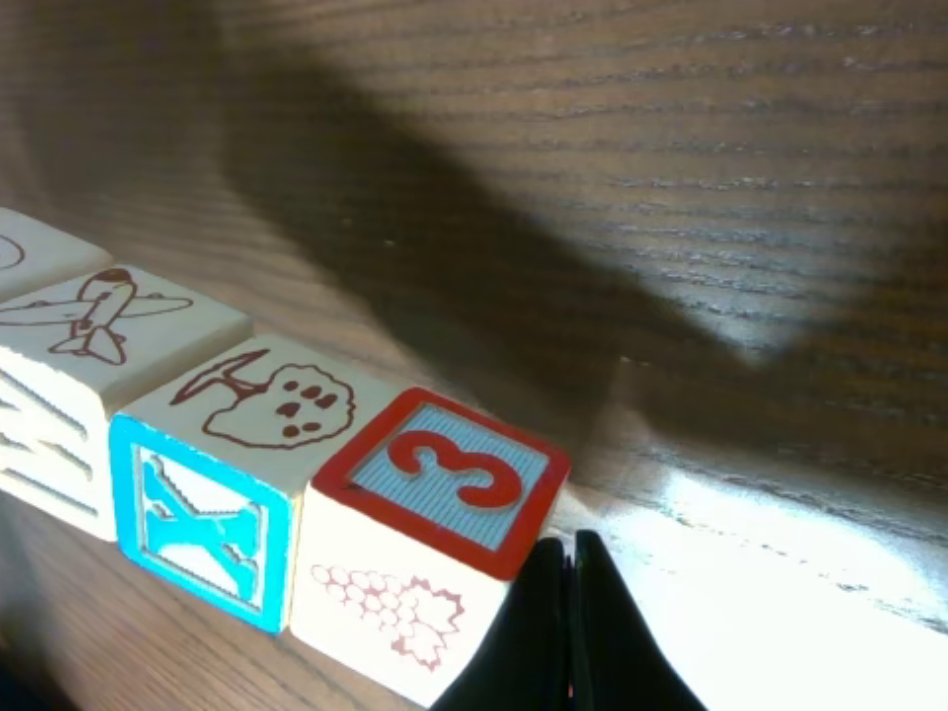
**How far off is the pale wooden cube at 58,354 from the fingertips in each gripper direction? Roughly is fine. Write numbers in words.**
left: seventy-nine millimetres, up: twenty-nine millimetres, forward: twenty millimetres

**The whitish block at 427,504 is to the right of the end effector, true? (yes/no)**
no

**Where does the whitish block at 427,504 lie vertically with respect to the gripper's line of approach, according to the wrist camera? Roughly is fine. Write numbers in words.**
up: fourteen millimetres

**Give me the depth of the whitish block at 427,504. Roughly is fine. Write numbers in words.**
ninety-one millimetres

